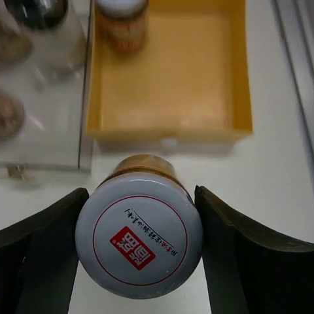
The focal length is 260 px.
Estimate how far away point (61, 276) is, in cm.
10.2
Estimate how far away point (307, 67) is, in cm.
36.2
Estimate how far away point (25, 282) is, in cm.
7.3
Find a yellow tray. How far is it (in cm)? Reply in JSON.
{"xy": [166, 78], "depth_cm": 35.0}
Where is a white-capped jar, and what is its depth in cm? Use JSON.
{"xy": [138, 237], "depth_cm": 11.5}
